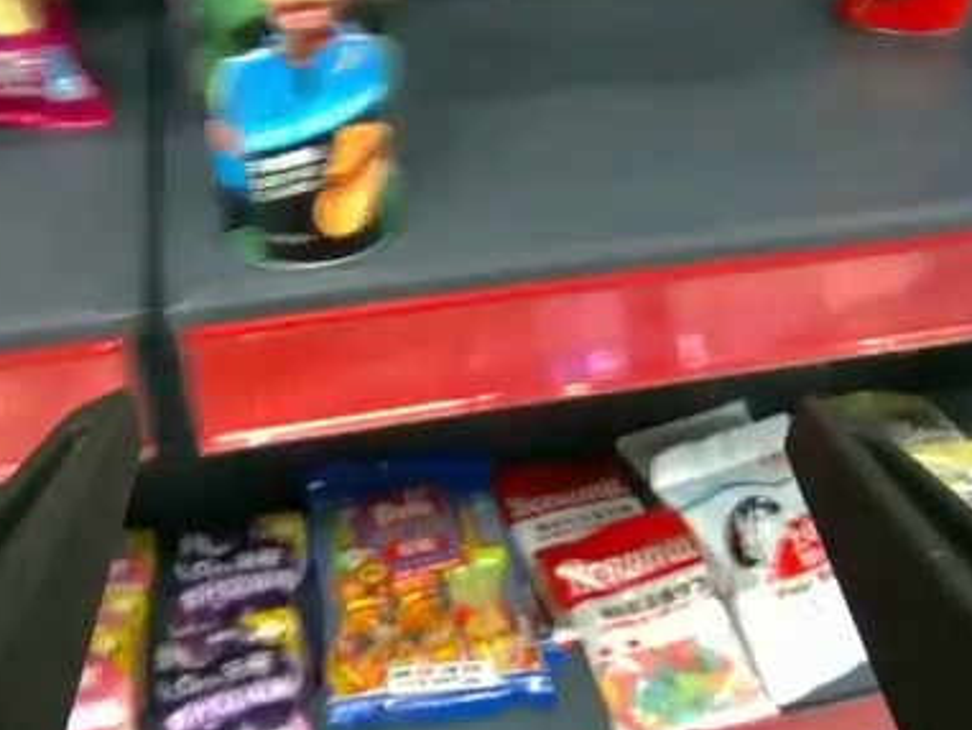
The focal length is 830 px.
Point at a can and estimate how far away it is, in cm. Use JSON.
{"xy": [297, 54], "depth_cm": 23.2}
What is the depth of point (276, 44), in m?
0.227
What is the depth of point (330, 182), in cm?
25.9
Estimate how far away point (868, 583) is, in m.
0.108
